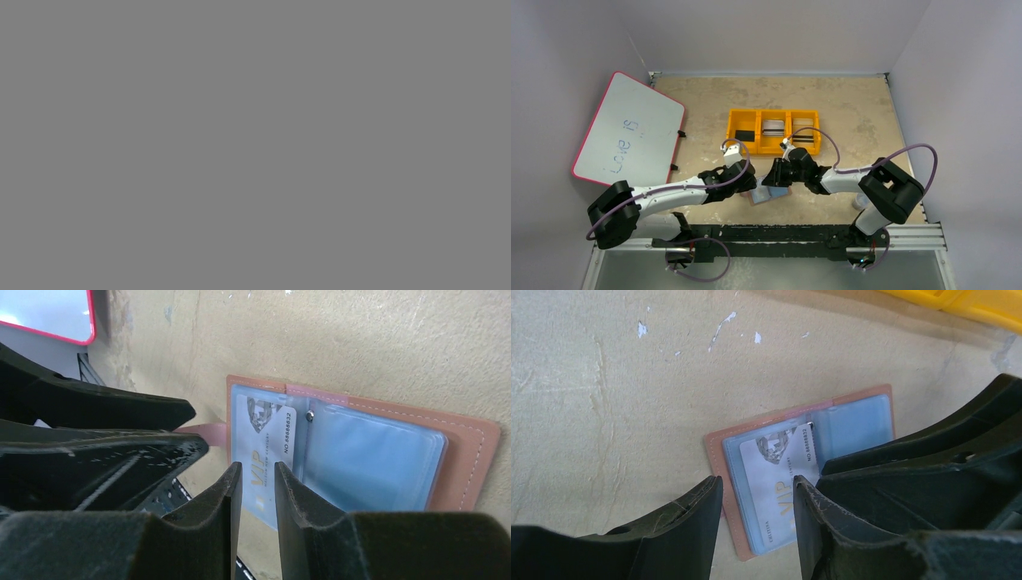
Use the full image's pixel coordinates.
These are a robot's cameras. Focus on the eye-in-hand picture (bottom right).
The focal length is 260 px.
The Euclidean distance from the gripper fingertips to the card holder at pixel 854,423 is 9.7 centimeters.
